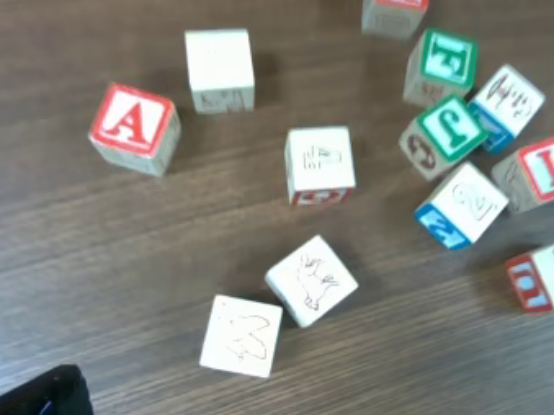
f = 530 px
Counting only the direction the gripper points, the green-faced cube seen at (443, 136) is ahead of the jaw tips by 184 mm.
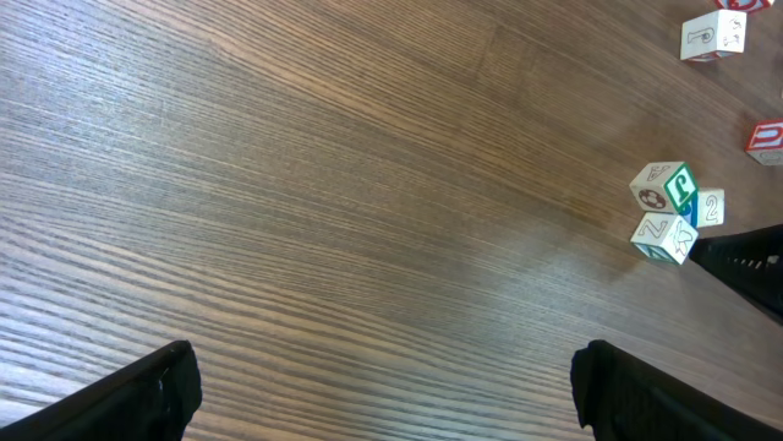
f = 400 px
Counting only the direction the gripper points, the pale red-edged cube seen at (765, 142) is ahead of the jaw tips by 281 mm.
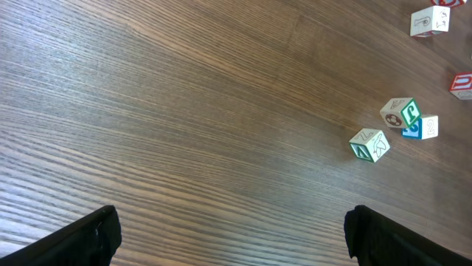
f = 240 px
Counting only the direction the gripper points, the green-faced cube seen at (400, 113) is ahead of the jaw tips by 212 mm.
